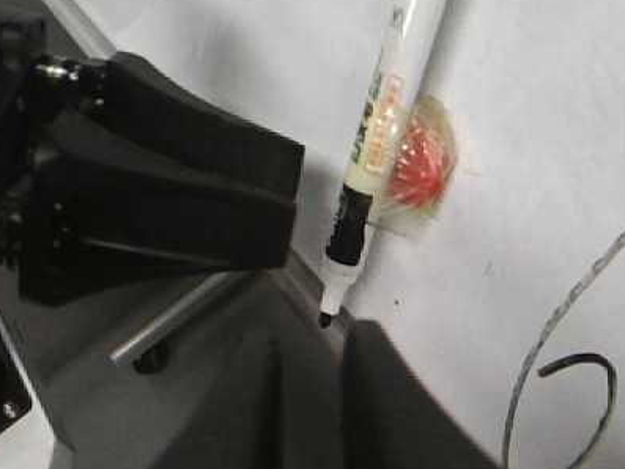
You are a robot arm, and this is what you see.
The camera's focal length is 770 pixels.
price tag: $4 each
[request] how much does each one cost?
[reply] $4 each
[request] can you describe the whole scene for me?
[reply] a black two-fingered gripper comes in from the left, close to a white marker with a black tip. next to the marker is something red in a clear wrapper, on a white surface. there's a thin cord and a curved black wire at the lower right, and a dark grey area at the lower left.
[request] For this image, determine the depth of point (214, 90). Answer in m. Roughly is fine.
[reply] 0.37 meters
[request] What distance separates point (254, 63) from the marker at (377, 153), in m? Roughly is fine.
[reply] 0.11 meters
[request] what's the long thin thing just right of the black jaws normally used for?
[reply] it's used for writing or drawing.
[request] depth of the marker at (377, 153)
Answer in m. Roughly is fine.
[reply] 0.26 meters
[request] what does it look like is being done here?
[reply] a gripper looks like it's lining up to grab a marker.
